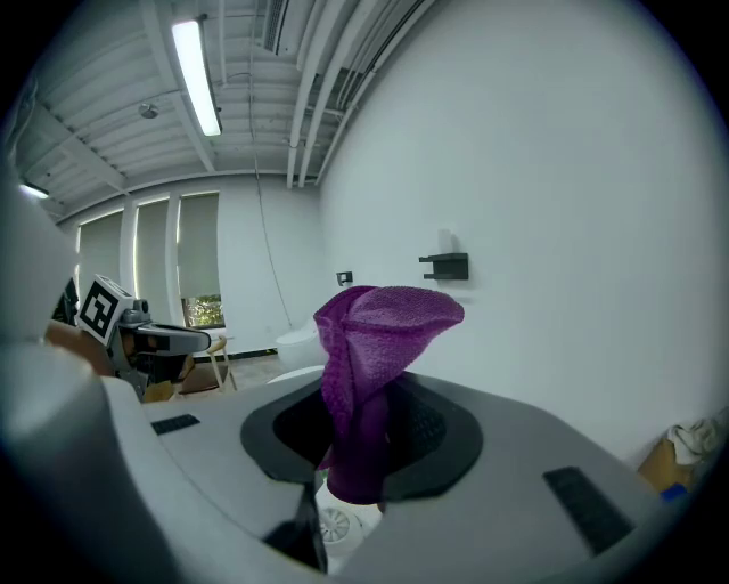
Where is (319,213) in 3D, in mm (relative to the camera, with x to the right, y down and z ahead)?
(-694, -1140, 2479)

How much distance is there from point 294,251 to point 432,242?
7.073 ft

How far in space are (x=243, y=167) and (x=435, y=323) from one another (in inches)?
118.79

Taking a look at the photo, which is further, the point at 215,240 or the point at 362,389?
the point at 215,240

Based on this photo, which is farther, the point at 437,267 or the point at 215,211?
the point at 215,211

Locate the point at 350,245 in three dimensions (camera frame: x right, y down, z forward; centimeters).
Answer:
(-13.1, -38.1, 151.9)

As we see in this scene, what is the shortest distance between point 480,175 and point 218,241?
284.5 centimetres

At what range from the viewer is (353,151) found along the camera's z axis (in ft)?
4.064

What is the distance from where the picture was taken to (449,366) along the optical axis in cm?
65.6

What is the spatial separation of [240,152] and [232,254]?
4.655 ft

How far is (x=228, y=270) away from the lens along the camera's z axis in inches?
79.14

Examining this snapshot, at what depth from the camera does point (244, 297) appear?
211.5 centimetres

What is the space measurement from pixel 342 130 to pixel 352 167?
470 millimetres

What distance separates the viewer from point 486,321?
502 millimetres

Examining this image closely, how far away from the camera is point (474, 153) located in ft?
1.438

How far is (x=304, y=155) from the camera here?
1.615 metres

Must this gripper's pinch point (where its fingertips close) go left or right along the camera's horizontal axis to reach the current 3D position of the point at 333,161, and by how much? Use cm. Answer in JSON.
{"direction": "left", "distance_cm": 36.5}

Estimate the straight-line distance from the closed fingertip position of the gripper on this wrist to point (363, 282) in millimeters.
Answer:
1236

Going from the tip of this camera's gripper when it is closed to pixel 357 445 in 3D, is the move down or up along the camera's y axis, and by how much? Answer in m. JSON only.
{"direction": "down", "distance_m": 0.037}

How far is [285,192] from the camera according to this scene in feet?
7.423

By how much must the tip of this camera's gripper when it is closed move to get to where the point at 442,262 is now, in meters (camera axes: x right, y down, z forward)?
(0.306, -0.150, 0.520)

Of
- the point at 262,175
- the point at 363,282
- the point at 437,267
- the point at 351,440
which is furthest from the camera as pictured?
the point at 262,175

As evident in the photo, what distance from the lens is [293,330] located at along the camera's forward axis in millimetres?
2408

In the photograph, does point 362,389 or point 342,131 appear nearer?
point 362,389

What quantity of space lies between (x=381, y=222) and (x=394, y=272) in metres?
0.328

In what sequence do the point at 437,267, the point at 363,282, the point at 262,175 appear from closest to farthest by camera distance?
1. the point at 437,267
2. the point at 363,282
3. the point at 262,175

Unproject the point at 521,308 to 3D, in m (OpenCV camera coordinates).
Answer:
(0.453, 0.059, 0.398)
